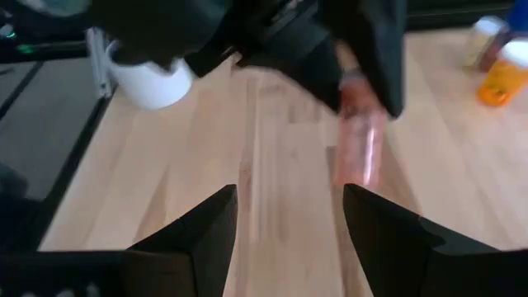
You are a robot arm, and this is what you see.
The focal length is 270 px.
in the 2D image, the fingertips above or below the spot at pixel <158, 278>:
above
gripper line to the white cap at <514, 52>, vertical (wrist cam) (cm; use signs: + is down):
-5.2
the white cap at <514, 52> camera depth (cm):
29.0
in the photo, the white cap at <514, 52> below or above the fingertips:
above
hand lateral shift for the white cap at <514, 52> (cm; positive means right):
+25.6
